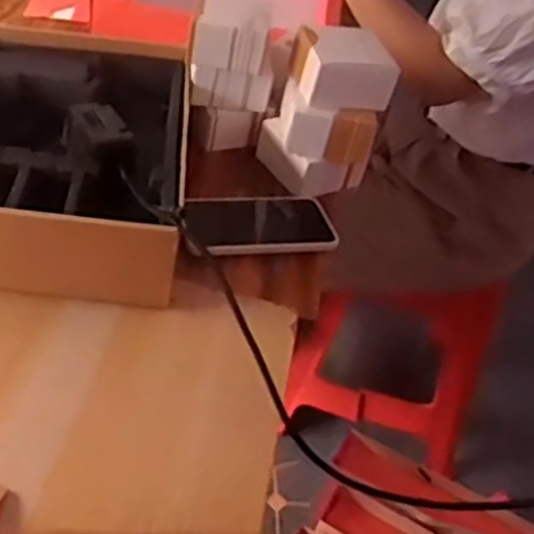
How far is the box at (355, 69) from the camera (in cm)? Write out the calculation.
Opposite edges: (301, 74), (399, 74)
Real span ≈ 10.4 cm
Span in the image = 399 − 301 = 98 px
Focal length ≈ 780 px
Distance from the camera = focal length × real span / span in the image = 780 × 10.4 / 98 = 82.8 cm
